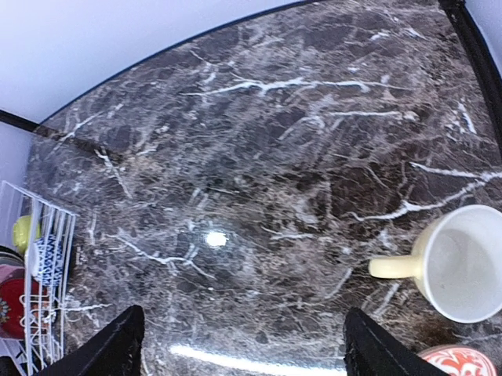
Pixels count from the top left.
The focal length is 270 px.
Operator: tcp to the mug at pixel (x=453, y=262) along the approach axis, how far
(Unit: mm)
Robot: 94 millimeters forward.
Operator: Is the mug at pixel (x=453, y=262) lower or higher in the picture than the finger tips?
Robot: Higher.
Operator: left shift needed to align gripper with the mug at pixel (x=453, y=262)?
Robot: no
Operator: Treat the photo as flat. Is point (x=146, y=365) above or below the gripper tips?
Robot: Below.
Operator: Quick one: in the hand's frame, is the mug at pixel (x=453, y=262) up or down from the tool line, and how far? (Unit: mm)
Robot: 70 millimeters down.
